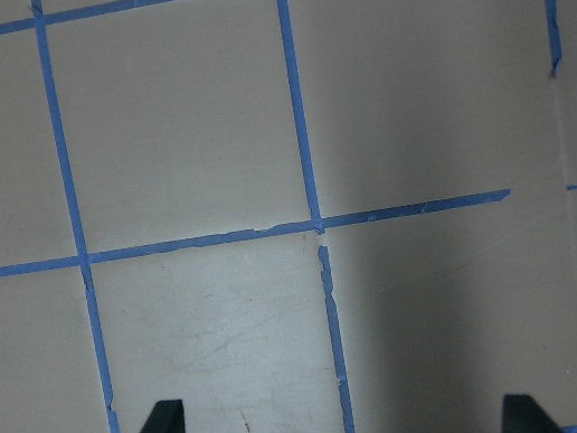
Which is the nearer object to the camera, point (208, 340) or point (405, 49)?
point (405, 49)

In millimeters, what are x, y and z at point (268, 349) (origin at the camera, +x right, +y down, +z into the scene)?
(-20, 134, 520)

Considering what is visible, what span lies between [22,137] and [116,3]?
16.3cm

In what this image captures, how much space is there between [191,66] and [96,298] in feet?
0.826

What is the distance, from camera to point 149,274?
0.526m

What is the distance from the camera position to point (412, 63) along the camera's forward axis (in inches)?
19.30

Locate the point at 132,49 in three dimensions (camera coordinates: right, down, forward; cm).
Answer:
(-15.3, -16.3, 51.3)

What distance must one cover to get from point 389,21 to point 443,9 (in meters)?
0.051

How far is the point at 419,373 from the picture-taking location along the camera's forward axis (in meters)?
0.508

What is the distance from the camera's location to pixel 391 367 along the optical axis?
511 mm

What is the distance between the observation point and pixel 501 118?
48.6cm

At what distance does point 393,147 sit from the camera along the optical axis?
19.56 inches

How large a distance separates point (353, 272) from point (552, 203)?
7.85 inches

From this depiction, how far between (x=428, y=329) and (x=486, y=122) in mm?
207

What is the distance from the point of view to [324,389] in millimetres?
518

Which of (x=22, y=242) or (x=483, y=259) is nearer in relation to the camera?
(x=483, y=259)

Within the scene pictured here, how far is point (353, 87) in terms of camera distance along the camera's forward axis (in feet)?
1.629

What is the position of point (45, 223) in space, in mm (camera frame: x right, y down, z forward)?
(-247, 7, 532)

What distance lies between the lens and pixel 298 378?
20.46 inches

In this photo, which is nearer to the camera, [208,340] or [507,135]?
[507,135]

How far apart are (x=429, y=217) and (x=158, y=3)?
0.335 metres
